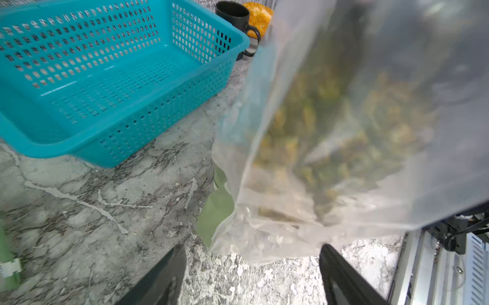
how far ahead along the gripper direction is the teal basket at column 109, row 69
A: 4.7 inches B: 12.9 inches C: 7.8 inches D: 21.3 inches
-> B
What is the two-direction offset between the gripper axis and the black mug at column 240, row 20?
A: right by 0.9 inches, up by 6.6 inches B: left by 0.9 inches, up by 6.6 inches C: right by 0.9 inches, down by 6.6 inches D: left by 0.9 inches, down by 6.6 inches
-> B
what correction lines the end effector up with the teal basket at column 109, row 69? horizontal and vertical
A: right by 11.4 inches, down by 3.1 inches B: left by 11.4 inches, down by 3.1 inches C: left by 11.4 inches, up by 3.1 inches D: right by 11.4 inches, up by 3.1 inches
-> C
How much more must the gripper move forward for its fingers to be level with the black mug at column 240, row 20?
A: 10.9 inches B: 16.0 inches
-> B
